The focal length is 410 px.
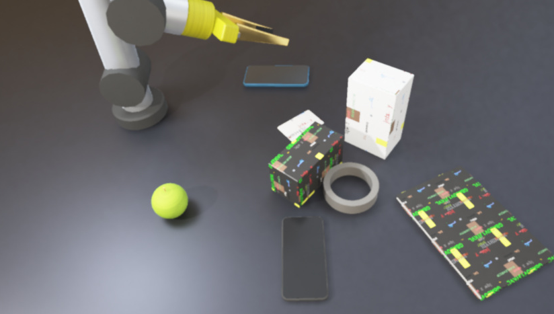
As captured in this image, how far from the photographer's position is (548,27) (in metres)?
1.051

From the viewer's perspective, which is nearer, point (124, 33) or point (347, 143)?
point (124, 33)

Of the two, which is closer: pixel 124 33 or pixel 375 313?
pixel 375 313

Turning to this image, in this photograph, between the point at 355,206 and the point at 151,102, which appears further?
the point at 151,102

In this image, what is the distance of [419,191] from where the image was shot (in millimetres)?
742

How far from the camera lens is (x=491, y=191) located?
0.741 m

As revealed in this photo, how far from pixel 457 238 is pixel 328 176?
0.238 metres

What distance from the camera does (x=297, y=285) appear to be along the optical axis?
0.645 meters

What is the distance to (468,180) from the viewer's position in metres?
0.749

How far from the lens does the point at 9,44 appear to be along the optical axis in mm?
1204

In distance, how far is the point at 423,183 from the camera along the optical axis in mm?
752

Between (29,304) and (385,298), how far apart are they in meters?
0.566

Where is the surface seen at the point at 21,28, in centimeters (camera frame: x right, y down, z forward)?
(-77.8, -39.1, 125.8)

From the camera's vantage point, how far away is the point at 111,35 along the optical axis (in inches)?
30.19

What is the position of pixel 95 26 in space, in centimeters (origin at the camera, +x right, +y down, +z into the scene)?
(-32.9, -23.7, 75.2)

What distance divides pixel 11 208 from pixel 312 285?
0.598 meters

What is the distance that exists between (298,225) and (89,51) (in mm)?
813
